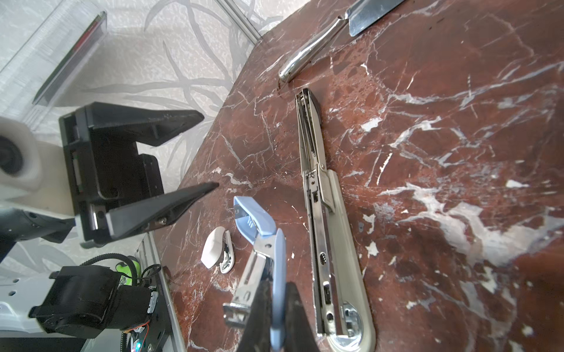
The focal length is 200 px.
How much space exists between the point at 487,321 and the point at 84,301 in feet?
1.432

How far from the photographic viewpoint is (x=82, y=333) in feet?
0.925

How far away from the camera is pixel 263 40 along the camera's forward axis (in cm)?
65.6

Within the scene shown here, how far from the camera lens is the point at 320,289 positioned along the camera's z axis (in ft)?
0.498

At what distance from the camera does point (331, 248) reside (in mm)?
163

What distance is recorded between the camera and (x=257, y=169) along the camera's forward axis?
1.120 feet

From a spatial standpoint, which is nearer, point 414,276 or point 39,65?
point 414,276

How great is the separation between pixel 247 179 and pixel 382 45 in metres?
0.268

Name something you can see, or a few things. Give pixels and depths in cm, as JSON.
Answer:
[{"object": "blue stapler", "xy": [256, 221], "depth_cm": 14.3}]

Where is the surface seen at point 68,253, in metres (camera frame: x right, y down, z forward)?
(-0.573, 0.199, 0.550)

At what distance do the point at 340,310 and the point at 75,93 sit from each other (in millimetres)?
726

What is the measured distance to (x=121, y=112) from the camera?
156 mm

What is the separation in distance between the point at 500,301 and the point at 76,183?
0.284 meters

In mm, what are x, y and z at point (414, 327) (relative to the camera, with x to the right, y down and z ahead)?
(90, 91, 128)

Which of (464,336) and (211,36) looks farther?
(211,36)

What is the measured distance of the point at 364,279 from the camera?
15.9 centimetres

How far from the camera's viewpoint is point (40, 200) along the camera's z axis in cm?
14.3

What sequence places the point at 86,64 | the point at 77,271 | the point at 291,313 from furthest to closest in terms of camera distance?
the point at 86,64 → the point at 77,271 → the point at 291,313
